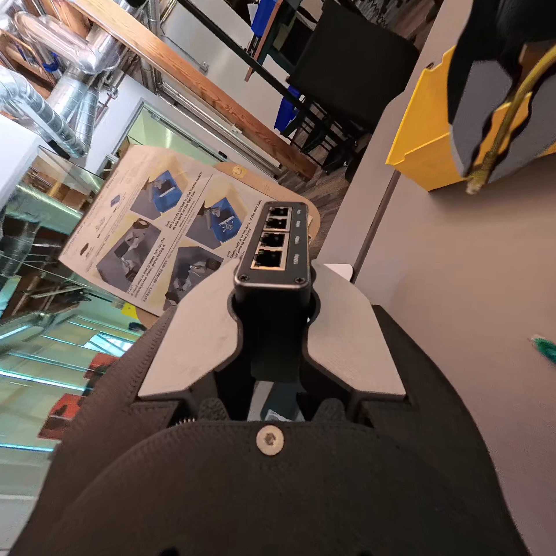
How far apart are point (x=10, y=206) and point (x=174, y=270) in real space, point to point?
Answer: ~3759 mm.
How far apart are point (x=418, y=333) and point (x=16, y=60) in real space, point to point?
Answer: ~4507 mm.
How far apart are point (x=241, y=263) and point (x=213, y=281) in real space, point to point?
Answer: ~22 mm.
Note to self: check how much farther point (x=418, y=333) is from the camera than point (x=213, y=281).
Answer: ~219 mm.
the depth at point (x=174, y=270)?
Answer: ~408 mm.
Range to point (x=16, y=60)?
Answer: ~2550 mm.
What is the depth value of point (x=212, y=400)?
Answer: ~62 mm.
